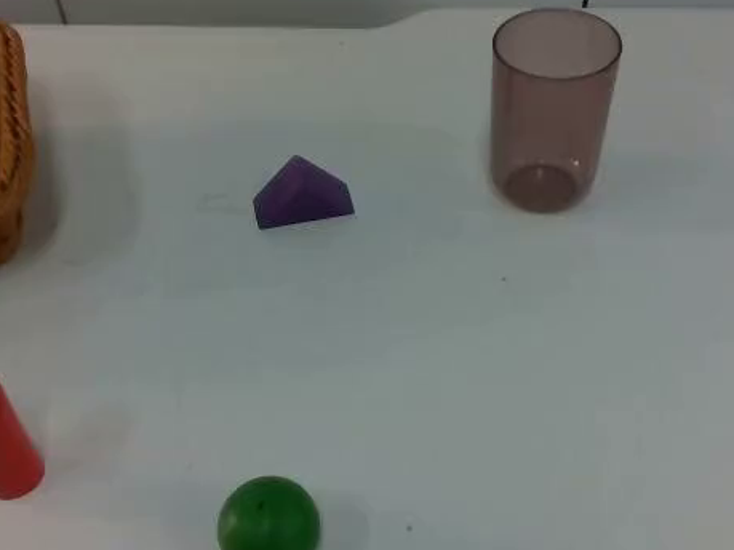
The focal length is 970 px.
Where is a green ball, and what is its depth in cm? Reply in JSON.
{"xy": [267, 525], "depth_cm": 40.9}
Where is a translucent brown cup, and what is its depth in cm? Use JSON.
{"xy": [554, 106], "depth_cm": 51.5}
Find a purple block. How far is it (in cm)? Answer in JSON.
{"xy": [303, 194], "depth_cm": 57.1}
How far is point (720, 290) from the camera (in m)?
0.535
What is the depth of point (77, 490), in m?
0.469
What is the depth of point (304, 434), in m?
0.485
